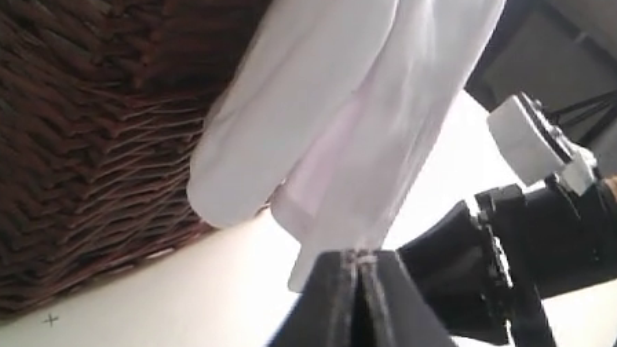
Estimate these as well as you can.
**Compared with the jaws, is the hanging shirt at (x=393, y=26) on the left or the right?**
I'd say right.

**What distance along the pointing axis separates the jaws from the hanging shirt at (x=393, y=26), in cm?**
20.0 cm from the fingertips.

